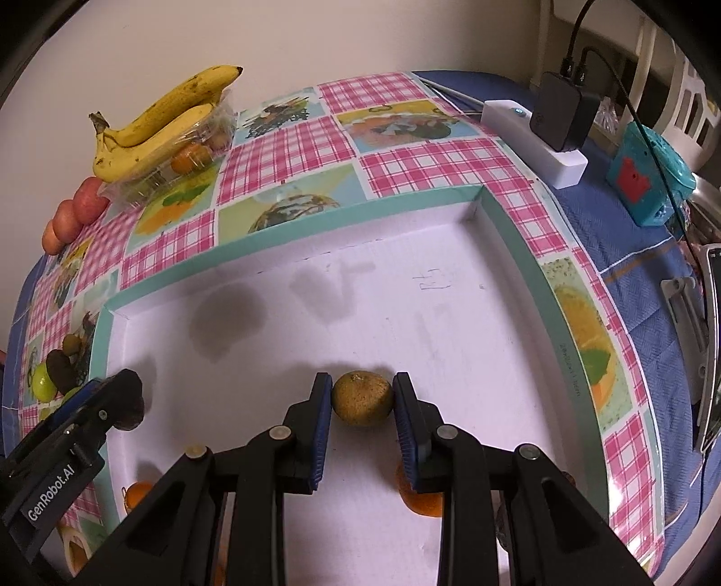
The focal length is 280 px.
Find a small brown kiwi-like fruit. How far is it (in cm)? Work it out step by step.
Pixel: (361, 397)
Edges: (362, 370), (362, 426)
Size in pixels = 426 − 370 = 56 px
Real size ≈ 2.3 cm
Distance = focal length × real size / size in pixels = 280 × 2.3 / 56 = 11.5 cm
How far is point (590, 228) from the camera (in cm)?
15.3
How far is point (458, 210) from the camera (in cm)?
15.8
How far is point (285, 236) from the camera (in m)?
0.15
